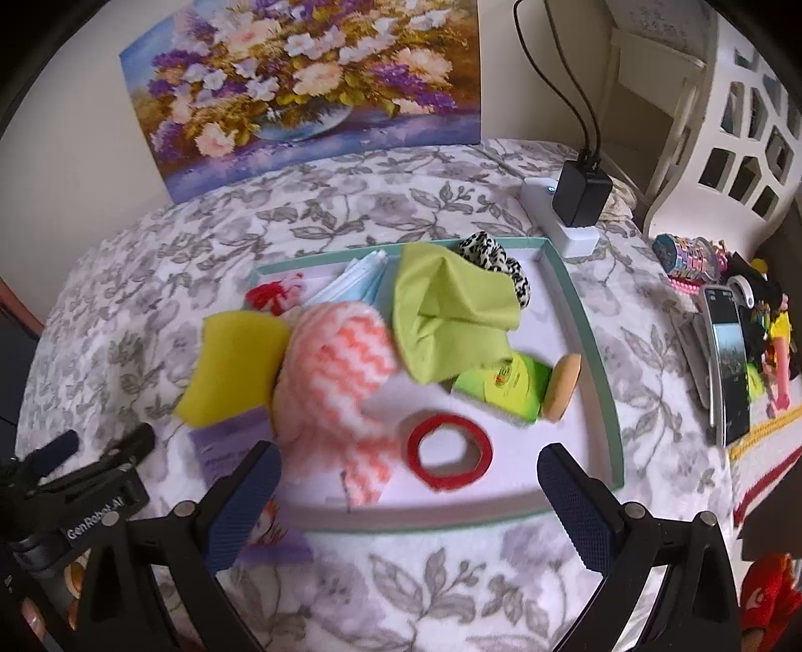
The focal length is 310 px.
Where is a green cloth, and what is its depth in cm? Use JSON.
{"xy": [455, 311], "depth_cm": 19.7}
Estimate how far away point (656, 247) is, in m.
0.291
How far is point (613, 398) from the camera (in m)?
0.190
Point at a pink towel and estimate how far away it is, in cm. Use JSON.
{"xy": [341, 354], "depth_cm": 19.0}
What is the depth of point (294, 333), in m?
0.185
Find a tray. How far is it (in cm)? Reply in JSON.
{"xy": [555, 327], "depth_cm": 25.3}
